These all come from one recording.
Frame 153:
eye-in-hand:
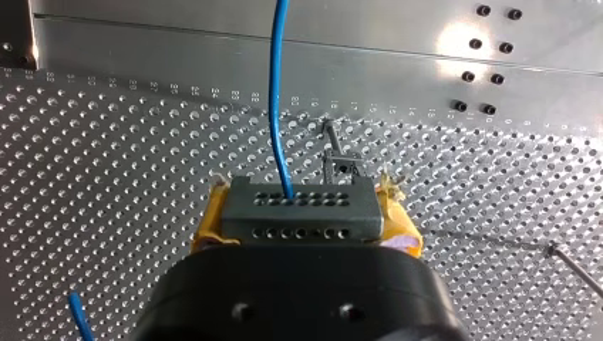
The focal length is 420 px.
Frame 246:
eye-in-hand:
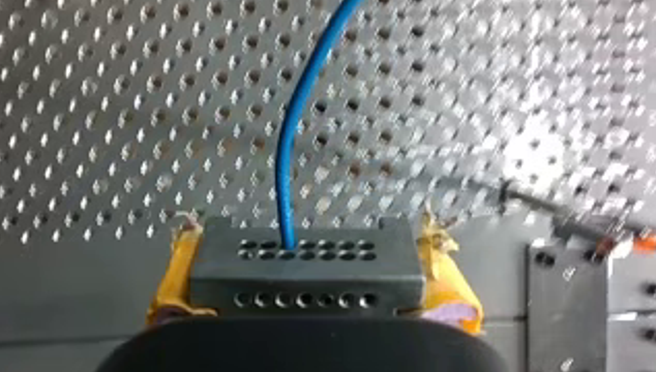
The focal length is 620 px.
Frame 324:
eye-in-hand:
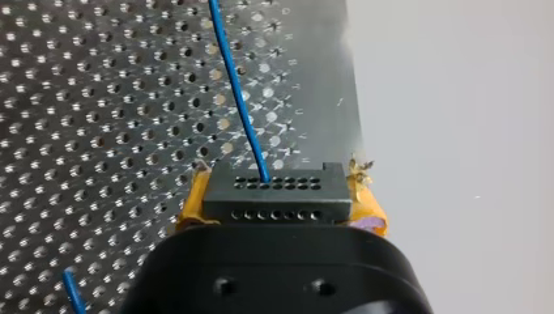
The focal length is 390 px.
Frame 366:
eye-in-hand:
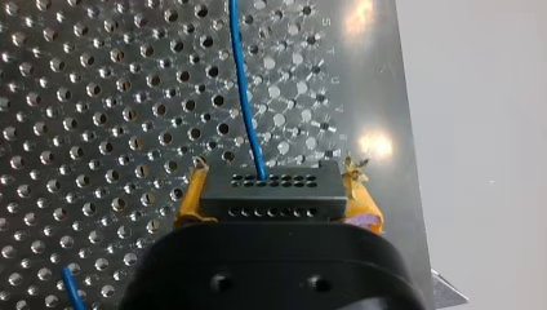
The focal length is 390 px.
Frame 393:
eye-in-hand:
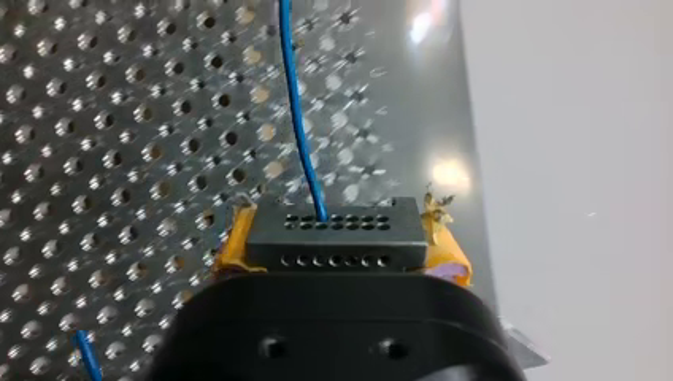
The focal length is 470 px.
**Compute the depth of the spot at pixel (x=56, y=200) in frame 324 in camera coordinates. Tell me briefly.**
318 mm from the camera.

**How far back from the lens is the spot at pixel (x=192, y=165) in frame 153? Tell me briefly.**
451 mm or so.

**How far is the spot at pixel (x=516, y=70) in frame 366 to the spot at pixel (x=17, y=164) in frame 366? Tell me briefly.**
Estimated: 359 mm.

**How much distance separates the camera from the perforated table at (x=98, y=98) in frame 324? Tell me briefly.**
The depth is 311 mm.

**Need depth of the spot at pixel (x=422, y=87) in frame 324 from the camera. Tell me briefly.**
It's about 330 mm away.

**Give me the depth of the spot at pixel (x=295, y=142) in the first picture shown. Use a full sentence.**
The camera is 444 mm from the spot at pixel (x=295, y=142) in the first picture shown.

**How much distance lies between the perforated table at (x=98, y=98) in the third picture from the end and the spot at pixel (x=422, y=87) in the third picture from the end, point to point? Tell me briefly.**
265 mm

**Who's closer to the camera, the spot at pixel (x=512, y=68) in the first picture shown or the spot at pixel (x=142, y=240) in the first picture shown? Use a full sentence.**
I'd say the spot at pixel (x=512, y=68) in the first picture shown.

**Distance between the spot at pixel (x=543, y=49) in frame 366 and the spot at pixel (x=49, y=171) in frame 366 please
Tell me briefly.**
Around 362 mm, point to point.

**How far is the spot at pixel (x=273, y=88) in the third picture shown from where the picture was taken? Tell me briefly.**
319 mm.

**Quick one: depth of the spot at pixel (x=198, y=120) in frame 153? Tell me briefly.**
Somewhere near 433 mm.

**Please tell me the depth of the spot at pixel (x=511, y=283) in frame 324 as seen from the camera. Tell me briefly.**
The depth is 351 mm.

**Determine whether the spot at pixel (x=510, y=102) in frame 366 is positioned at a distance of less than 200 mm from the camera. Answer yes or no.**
No.

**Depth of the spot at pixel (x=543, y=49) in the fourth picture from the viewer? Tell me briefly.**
Looks like 283 mm.

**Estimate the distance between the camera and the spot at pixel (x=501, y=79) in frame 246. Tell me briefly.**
It's 384 mm away.

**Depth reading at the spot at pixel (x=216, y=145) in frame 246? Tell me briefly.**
I'd say 384 mm.

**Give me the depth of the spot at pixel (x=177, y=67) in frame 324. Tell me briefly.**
Its depth is about 317 mm.

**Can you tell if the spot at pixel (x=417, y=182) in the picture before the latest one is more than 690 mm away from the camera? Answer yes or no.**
No.

